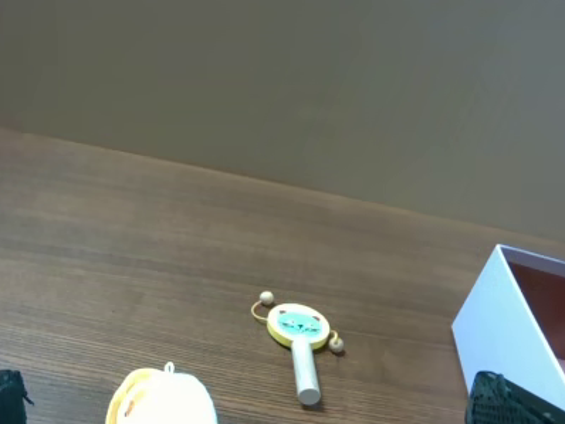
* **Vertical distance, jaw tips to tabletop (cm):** 16.9
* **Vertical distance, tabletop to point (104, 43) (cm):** 13.3
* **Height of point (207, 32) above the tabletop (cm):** 16.8
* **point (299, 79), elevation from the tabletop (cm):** 13.9
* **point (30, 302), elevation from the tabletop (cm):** 0.0
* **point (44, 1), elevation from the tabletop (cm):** 16.6
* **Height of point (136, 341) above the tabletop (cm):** 0.0
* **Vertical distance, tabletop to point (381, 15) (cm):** 22.6
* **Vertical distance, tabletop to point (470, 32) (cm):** 22.8
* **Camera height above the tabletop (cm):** 24.5
